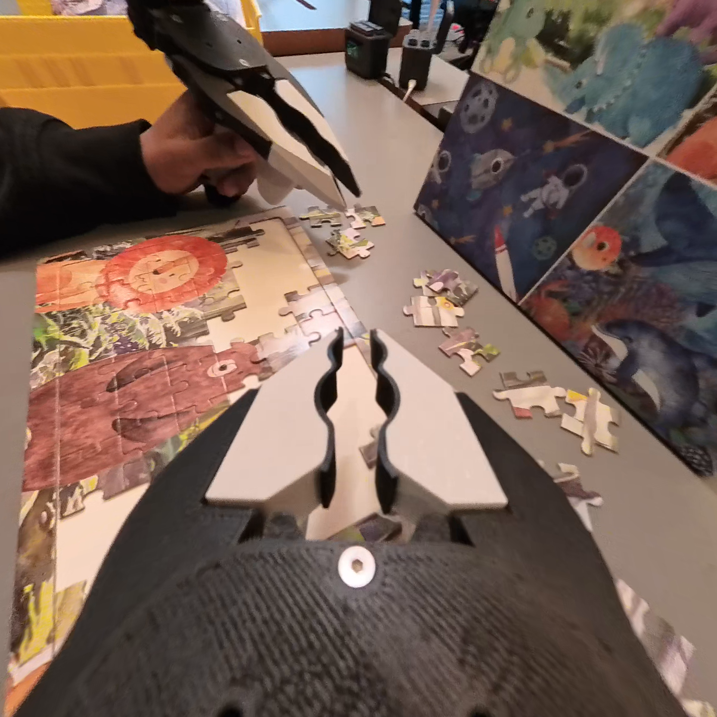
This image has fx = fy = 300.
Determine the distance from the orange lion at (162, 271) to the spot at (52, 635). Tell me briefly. Close to 0.229 m.
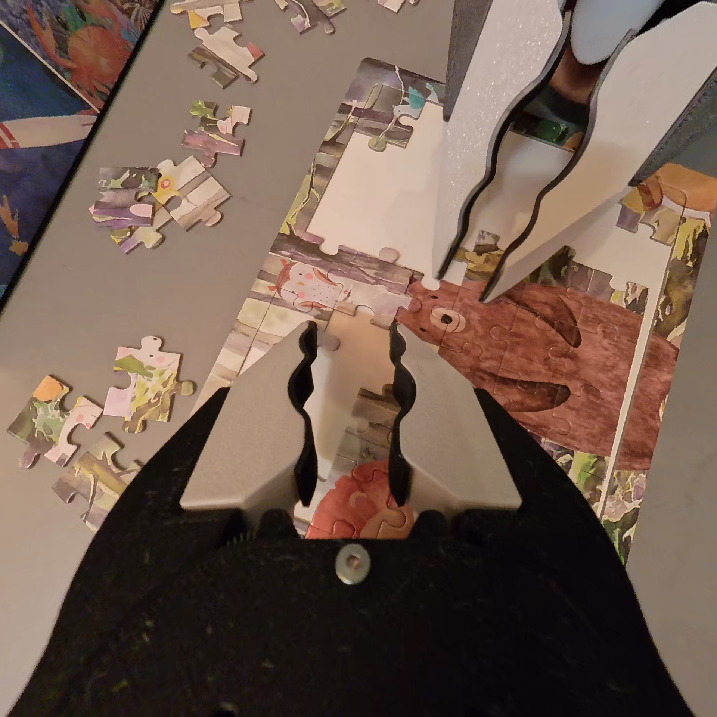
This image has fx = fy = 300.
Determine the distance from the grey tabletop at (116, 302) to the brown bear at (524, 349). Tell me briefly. Close to 0.213 m.
